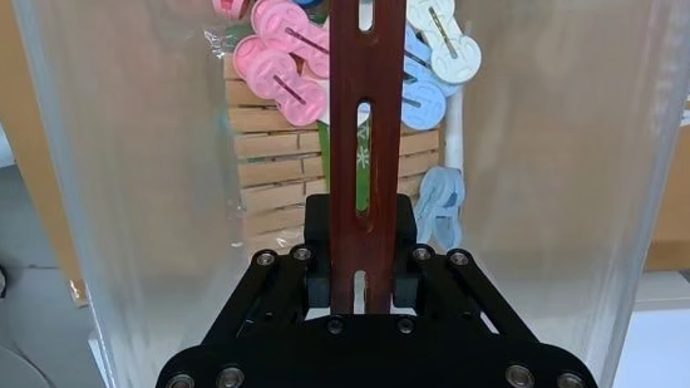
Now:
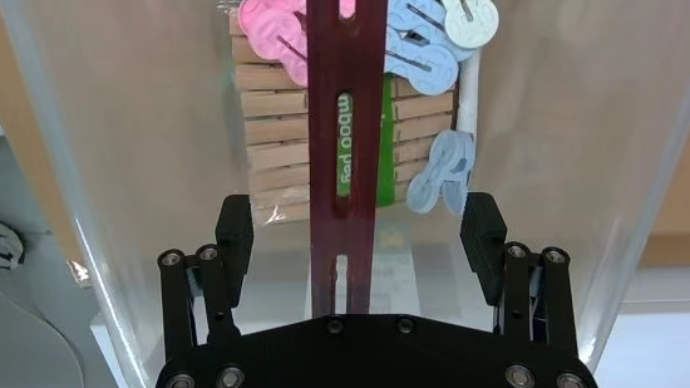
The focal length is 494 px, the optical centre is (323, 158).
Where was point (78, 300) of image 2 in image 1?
[58, 335]
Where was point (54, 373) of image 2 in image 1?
out of view
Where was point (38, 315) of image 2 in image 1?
[16, 352]
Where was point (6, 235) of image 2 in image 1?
out of view
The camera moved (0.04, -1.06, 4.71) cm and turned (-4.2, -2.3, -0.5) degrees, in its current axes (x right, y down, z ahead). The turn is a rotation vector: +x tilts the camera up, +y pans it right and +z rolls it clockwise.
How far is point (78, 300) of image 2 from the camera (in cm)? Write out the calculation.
In image 1: (58, 335)
Lens distortion: small
Corrected for the turn = (58, 335) rotated by (4.2, 2.3, 0.5) degrees = (87, 290)
Shift in y = 290 - 300 = -10 px
Pixels from centre = 290 - 158 = 132 px
Depth = (focal length × move down - pixels from centre × move ahead) / shift = (494 × (-1.06) - 132 × 4.71) / (-10) = (-523.64 - 621.72) / (-10) = -1145.36 / (-10) = 114.5 cm
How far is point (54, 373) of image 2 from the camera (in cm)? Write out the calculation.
In image 1: out of view, so can't triangulate
Depth ≈ 129.6 cm
